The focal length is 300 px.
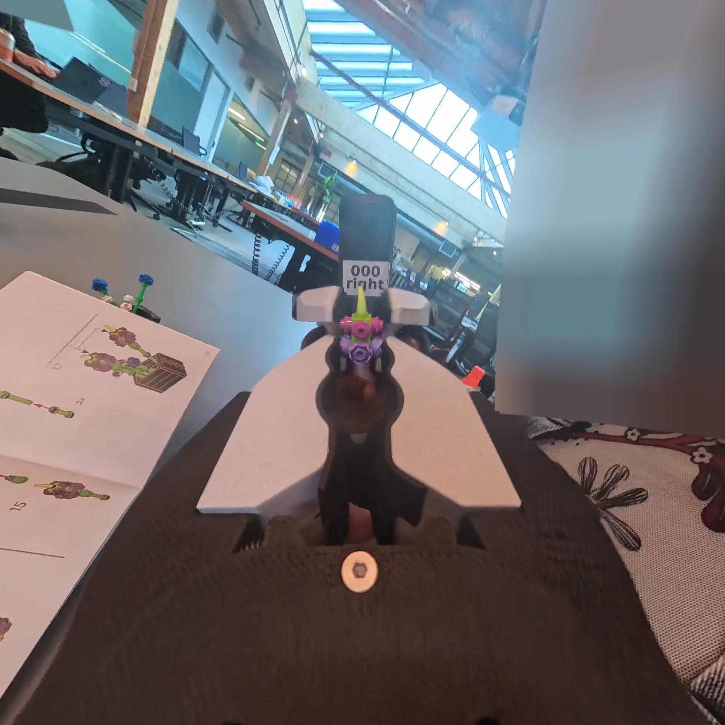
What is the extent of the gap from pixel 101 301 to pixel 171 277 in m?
0.29

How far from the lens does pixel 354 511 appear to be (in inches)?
8.62

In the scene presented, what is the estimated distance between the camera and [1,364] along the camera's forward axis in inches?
6.43

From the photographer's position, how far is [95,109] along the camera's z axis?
6.071 feet

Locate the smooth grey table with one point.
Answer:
(219, 274)

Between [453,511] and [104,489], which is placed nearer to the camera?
[453,511]

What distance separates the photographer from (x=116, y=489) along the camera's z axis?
0.529ft

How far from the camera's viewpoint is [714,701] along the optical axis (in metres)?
0.10

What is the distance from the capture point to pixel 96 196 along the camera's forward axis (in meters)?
0.62

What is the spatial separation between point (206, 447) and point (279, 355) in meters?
0.35

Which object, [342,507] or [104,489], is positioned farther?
[342,507]

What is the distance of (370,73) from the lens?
194.22 inches

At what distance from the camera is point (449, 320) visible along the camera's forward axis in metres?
3.59

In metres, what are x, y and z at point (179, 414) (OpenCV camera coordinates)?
(-0.116, 0.033, 0.192)

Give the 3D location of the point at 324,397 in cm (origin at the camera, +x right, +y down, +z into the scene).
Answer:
(-1.2, 1.1, 9.5)

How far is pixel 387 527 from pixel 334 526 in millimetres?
35

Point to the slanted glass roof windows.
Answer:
[427,129]

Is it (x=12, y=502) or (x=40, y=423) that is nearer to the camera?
(x=12, y=502)

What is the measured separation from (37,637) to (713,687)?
0.23m
